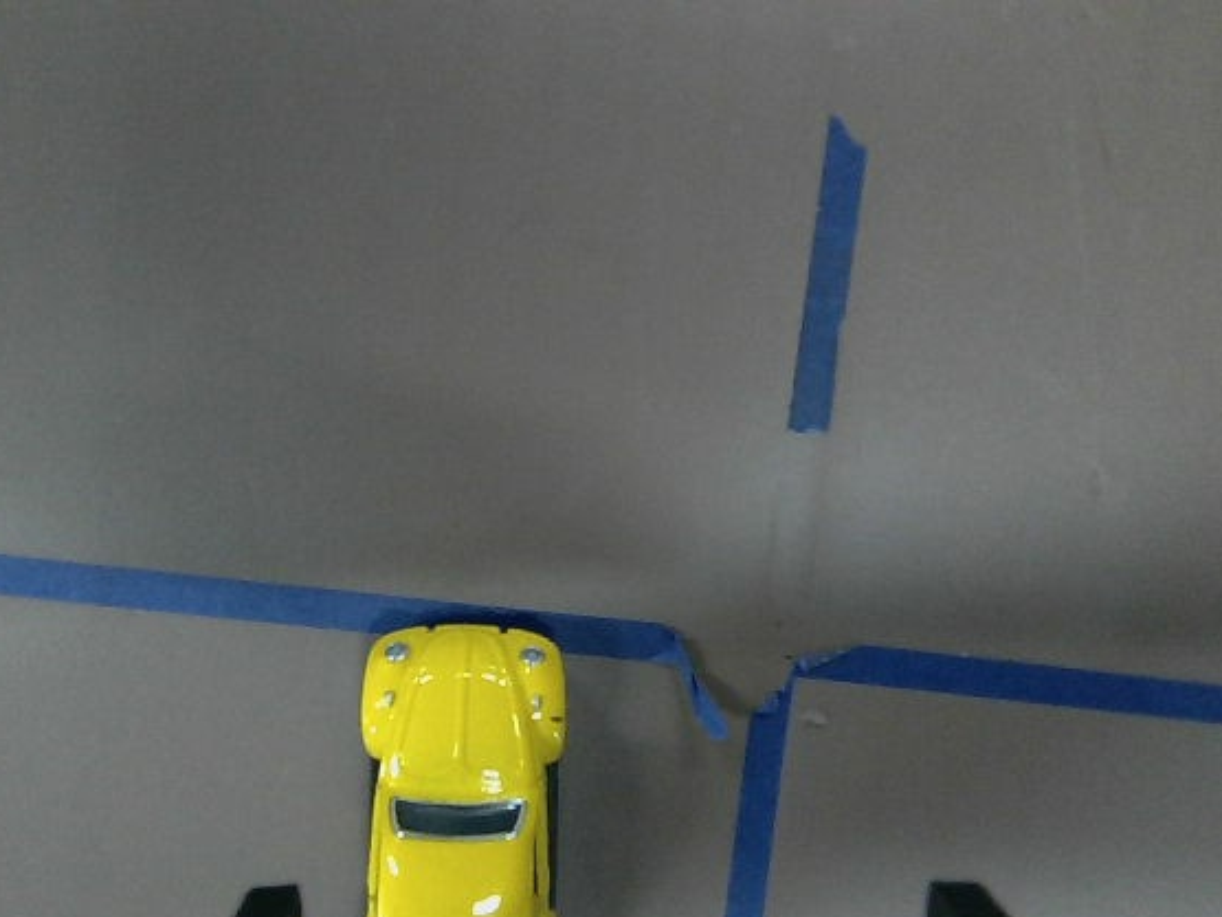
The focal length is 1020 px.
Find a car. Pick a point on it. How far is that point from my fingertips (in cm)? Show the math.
Where the fingertips would meet: at (618, 897), depth ≈ 16.0 cm
Car: at (462, 698), depth ≈ 23.2 cm
Forward = object depth - fingertip depth = 23.2 - 16.0 = 7.2 cm
Right of the fingertips ≈ -3.0 cm
Down from the fingertips ≈ -1.9 cm
Straight-line distance = √(forward² + right² + down²) = √(7.2² + (-3.0)² + (-1.9)²) = 8.0 cm
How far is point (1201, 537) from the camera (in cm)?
25.4
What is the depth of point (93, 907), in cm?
26.1
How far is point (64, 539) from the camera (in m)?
0.250
